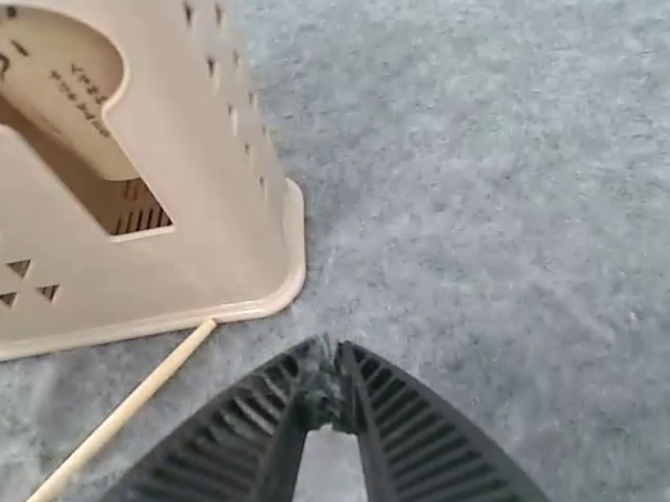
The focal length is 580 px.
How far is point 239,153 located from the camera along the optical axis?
6.93 inches

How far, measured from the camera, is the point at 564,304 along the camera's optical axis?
0.632ft

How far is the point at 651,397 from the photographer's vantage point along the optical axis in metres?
0.17

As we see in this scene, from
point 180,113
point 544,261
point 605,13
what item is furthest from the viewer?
point 605,13

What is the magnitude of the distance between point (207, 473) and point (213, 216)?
0.11m

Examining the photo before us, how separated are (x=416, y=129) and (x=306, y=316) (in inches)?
3.81

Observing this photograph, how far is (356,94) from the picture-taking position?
270 mm

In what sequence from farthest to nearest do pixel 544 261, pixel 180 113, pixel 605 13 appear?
pixel 605 13 → pixel 544 261 → pixel 180 113

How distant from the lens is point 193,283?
0.21 metres

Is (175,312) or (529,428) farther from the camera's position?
(175,312)

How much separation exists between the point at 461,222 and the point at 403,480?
143 mm

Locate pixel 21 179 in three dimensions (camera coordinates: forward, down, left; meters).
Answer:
(0.169, -0.020, 0.089)

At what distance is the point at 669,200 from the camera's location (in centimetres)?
20.4

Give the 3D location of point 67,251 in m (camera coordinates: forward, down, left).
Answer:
(0.198, 0.000, 0.089)

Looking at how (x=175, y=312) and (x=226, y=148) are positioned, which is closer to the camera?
(x=226, y=148)

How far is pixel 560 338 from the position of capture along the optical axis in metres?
0.19

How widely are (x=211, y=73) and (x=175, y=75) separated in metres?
0.02

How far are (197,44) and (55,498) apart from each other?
15.4cm

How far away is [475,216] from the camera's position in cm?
21.9

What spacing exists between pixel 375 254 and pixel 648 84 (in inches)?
5.25

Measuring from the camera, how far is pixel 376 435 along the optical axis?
0.10 metres

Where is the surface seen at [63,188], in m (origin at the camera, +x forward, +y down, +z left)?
(0.172, -0.018, 0.079)

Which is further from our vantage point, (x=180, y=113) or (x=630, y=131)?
(x=630, y=131)
